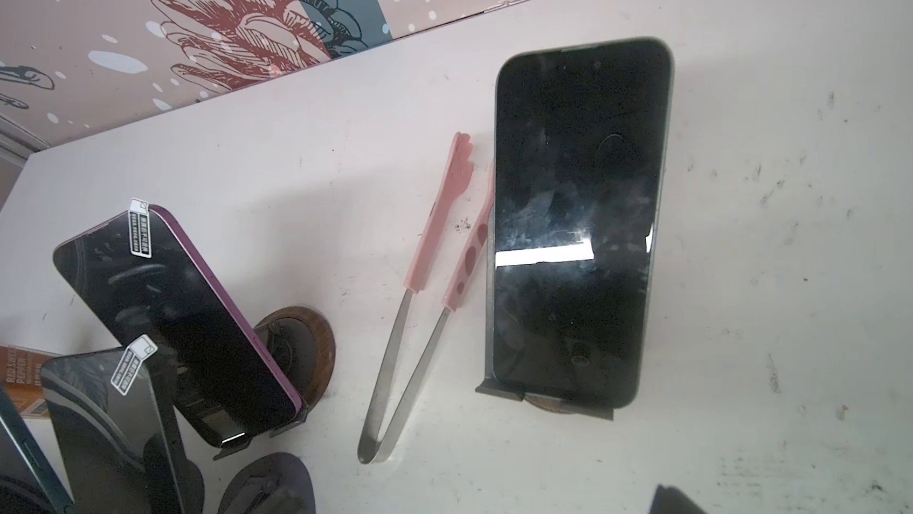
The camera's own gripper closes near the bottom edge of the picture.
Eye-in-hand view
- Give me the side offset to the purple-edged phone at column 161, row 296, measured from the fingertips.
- Left: 18.1 centimetres.
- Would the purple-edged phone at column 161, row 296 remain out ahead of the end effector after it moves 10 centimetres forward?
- Yes.
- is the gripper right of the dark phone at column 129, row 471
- Yes.
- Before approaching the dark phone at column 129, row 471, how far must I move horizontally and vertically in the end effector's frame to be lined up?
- Left: 17.0 centimetres; down: 6.4 centimetres.
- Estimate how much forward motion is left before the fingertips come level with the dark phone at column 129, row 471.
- Approx. 6.4 centimetres.
